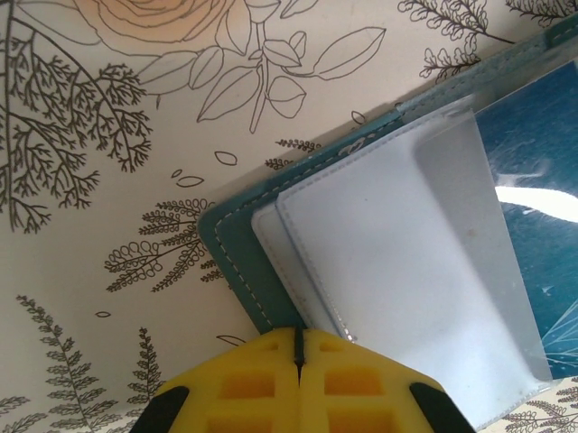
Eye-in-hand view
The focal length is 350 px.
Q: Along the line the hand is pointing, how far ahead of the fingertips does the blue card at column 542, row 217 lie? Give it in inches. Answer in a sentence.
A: For the fingertips to be even with the blue card at column 542, row 217, the arm must advance 0.9in.
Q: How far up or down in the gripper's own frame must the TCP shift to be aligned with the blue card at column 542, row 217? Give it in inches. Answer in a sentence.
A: The TCP, moving up or down in gripper coordinates to center on the blue card at column 542, row 217, needs to go 1.1in up.
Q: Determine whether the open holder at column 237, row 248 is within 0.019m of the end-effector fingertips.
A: no
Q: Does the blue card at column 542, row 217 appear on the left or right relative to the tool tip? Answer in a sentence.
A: With respect to the fingers, the blue card at column 542, row 217 is located on the right.
